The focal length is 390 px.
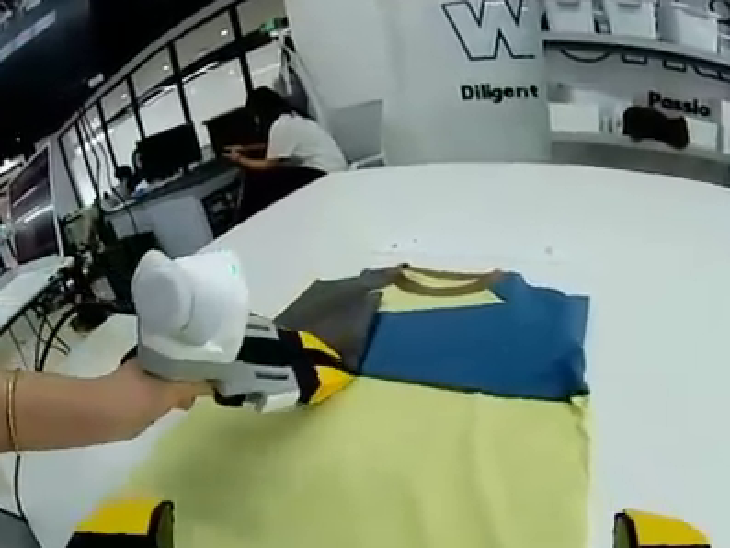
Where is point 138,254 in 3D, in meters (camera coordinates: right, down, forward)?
(-1.544, -0.186, 2.340)

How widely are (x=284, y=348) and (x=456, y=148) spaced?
8.404 feet

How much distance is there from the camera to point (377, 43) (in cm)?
220.0

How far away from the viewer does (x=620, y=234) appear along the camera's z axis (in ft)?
1.676

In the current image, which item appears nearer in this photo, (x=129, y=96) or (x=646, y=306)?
(x=646, y=306)

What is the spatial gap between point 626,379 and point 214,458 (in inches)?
14.03

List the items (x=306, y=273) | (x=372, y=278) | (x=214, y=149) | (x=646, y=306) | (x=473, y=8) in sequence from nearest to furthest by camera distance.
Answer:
(x=646, y=306)
(x=372, y=278)
(x=306, y=273)
(x=473, y=8)
(x=214, y=149)

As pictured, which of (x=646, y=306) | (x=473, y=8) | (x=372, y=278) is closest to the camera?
(x=646, y=306)

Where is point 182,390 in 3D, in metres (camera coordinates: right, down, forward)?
(-0.121, 0.073, 0.226)

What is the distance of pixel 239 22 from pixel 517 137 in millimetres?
2835

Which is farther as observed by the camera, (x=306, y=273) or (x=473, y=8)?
(x=473, y=8)

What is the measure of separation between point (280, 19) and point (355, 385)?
3.748 metres

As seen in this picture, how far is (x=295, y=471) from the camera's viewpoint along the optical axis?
256 millimetres

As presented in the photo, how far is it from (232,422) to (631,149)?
2.397 m

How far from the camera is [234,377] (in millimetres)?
244

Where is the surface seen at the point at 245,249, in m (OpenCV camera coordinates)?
(-0.234, -0.053, 0.739)

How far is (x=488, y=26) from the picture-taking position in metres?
2.102

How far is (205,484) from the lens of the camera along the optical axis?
25.5 cm

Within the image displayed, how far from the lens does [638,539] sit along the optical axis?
61 millimetres

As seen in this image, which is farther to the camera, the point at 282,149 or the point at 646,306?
the point at 282,149

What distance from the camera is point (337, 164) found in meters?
2.172

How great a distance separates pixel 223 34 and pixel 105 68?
6.554 ft

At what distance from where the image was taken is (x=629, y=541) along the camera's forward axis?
6.3 cm
